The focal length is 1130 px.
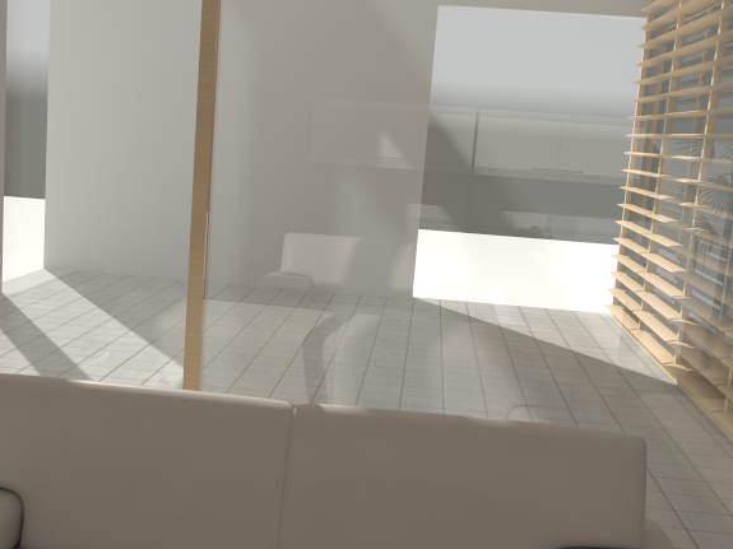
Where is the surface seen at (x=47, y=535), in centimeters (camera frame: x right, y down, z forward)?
(-80, 65, 277)

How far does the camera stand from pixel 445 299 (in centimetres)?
359

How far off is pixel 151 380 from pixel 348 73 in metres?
1.18

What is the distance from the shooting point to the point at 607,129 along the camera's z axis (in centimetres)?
350

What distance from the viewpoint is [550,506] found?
2745 millimetres

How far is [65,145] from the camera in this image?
11.9 feet

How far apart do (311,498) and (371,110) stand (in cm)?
132

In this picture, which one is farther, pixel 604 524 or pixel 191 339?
pixel 191 339

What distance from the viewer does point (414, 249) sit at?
11.7 feet

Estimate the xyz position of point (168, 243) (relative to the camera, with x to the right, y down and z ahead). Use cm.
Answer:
(-64, -10, 364)

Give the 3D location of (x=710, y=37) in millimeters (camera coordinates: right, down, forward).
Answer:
(1016, -698, 3448)

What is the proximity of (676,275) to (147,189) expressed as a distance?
66.3 inches

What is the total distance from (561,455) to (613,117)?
3.90 feet

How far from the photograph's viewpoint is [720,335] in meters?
3.55

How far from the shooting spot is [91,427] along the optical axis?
2827 mm

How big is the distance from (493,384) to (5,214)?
5.50 feet

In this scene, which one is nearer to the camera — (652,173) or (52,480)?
(52,480)

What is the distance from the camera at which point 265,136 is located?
11.7ft

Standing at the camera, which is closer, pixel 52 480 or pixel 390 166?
pixel 52 480

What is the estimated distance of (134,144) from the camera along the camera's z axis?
3613 mm

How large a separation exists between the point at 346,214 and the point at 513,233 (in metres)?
0.52
